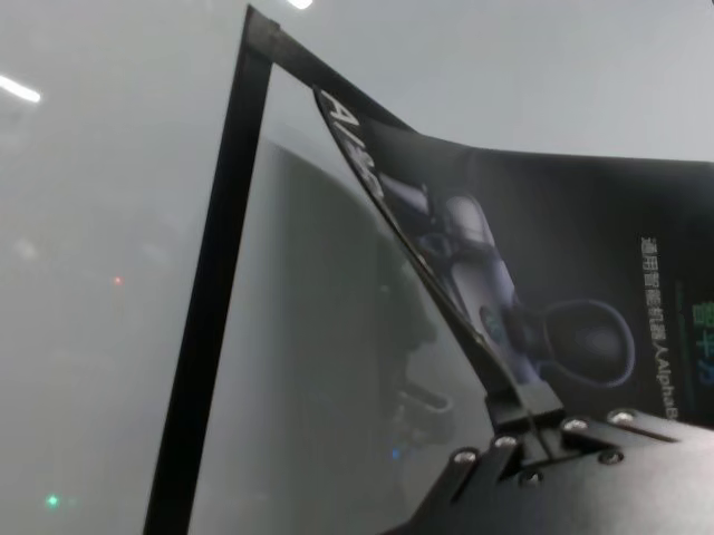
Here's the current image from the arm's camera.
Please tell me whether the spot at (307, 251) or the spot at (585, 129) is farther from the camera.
The spot at (585, 129)

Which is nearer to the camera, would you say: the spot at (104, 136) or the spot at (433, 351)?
The spot at (104, 136)

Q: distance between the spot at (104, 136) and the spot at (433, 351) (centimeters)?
18.1 cm

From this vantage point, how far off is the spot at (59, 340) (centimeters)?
19.3 cm

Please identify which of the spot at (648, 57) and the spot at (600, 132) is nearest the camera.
The spot at (600, 132)

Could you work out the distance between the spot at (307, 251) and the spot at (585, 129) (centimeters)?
29.1 cm

